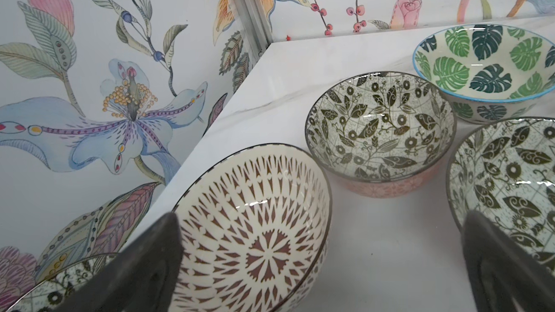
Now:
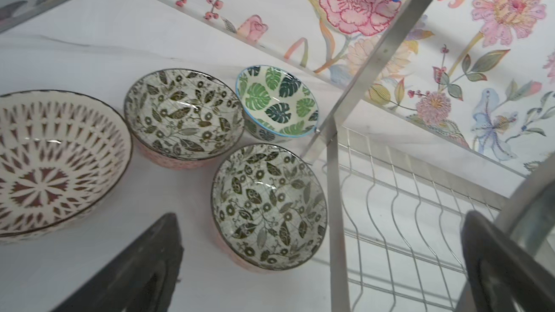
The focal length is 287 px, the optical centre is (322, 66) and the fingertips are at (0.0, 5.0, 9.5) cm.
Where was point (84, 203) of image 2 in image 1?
[308, 266]
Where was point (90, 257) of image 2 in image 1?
out of view
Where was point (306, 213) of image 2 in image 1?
out of view
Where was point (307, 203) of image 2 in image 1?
out of view
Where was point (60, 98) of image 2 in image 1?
[251, 156]
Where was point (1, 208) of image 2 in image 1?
[242, 286]
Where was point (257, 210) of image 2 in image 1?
[542, 228]
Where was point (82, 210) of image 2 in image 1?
[306, 276]
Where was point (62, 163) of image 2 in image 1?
[279, 223]
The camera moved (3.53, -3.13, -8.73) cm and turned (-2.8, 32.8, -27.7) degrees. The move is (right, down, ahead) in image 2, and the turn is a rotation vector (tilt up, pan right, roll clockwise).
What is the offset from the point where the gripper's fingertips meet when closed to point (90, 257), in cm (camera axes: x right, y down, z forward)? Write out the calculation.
In image 1: out of view, so can't triangulate
Depth ≈ 22.2 cm
Right of the camera ≈ -18.0 cm
Down from the camera ≈ 13.9 cm
From the fingertips = (right, down, depth) − fingertips = (-18.0, 13.9, 22.2) − (0.0, 5.0, 9.5) = (-18.0, 8.9, 12.7) cm
Between the fingers? no
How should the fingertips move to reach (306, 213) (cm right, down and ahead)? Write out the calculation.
In image 1: out of view, so can't triangulate
Depth ≈ 30.6 cm
Right of the camera ≈ -1.8 cm
Down from the camera ≈ 14.7 cm
From the fingertips = (right, down, depth) − fingertips = (-1.8, 14.7, 30.6) − (0.0, 5.0, 9.5) = (-1.8, 9.7, 21.1) cm
Between the fingers? no
